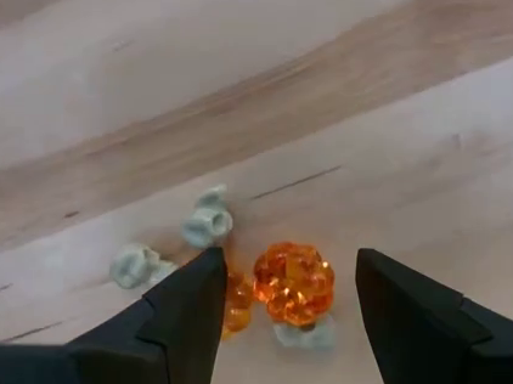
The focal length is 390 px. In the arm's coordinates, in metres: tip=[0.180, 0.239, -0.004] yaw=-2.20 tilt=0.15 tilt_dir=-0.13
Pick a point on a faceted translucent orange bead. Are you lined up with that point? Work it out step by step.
Faceted translucent orange bead: at (293, 281)
Spot straight below the gripper: (296, 268)
Error right in the picture ≈ -0.001 m
Error up in the picture ≈ -0.002 m
Picture right, in the arm's axes = (cos(yaw), sin(yaw)) = (cos(-2.20), sin(-2.20)) = (-0.589, -0.808)
Picture up, in the arm's axes = (-sin(yaw), cos(yaw)) = (0.808, -0.589)
Move = error right × picture right + error up × picture up = -0.001 × (-0.589, -0.808) + (-0.002) × (0.808, -0.589) = (-0.001, 0.002) m
New position = tip + move = (0.180, 0.239) + (-0.001, 0.002) = (0.179, 0.241) m
Length of the move = √((-0.001)² + 0.002²) = 0.002 m
Lined up (within 0.02 m)? 0.002 < 0.02, so yes
